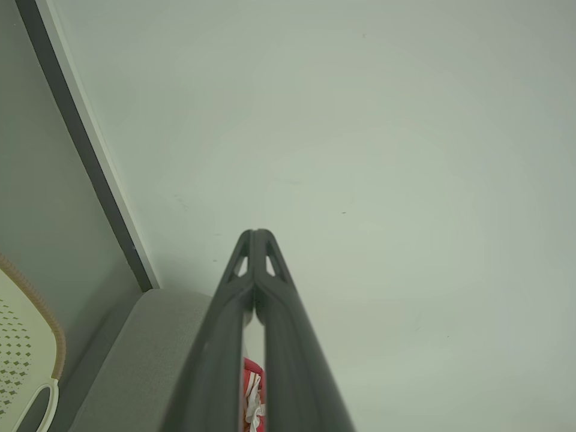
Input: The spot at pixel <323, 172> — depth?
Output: About 0.574m from the camera.
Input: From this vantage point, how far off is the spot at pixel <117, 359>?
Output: It's about 0.546m away.
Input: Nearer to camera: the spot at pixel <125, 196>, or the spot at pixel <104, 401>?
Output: The spot at pixel <104, 401>.
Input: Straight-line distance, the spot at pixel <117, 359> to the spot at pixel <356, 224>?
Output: ~0.573m
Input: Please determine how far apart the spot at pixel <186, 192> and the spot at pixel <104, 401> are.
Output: About 0.444m, straight-line.
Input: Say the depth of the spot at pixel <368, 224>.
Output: 0.609m.
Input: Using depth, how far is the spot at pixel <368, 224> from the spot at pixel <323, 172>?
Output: Around 0.142m.
